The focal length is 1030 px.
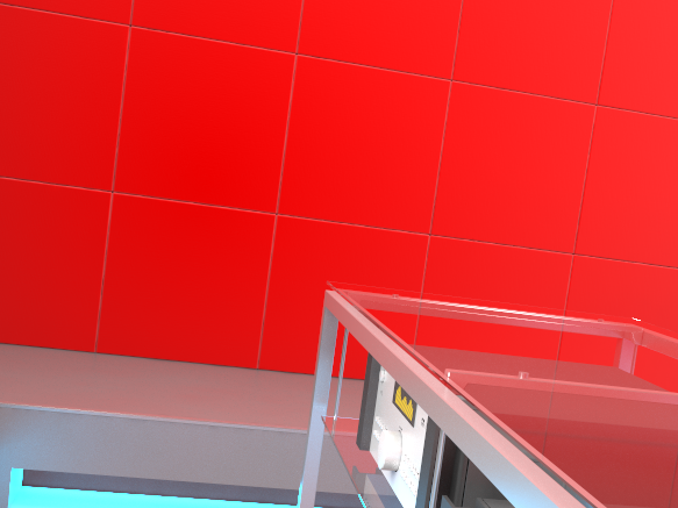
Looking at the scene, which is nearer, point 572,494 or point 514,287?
point 572,494

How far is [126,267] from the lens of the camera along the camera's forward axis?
3.25 metres

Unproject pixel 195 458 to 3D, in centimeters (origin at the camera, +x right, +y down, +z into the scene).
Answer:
(-35, 50, 251)

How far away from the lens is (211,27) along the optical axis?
323cm

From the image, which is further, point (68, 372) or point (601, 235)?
point (601, 235)

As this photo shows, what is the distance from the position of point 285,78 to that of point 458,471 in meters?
2.40

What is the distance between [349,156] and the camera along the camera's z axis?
3.31 m

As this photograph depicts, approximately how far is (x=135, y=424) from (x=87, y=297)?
2.79ft

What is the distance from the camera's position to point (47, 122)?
3.19m

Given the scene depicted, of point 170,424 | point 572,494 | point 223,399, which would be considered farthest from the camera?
point 223,399

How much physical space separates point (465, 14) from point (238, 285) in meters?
1.13

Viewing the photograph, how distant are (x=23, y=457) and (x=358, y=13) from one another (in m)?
1.68

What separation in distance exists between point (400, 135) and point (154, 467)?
4.52 ft

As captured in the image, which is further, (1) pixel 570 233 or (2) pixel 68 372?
(1) pixel 570 233

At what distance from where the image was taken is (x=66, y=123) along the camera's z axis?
3.20 meters

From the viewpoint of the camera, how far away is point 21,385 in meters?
2.67

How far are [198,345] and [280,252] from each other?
392 millimetres

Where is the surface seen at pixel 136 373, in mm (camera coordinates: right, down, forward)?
(-579, 346, 3007)

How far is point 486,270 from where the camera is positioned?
3.39 m

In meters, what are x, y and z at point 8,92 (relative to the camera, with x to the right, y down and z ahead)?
(-0.97, -0.47, 3.17)

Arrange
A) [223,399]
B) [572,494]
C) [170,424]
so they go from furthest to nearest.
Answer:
[223,399]
[170,424]
[572,494]

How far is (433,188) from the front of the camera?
335cm

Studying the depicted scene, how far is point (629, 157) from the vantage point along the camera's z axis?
3.42 m
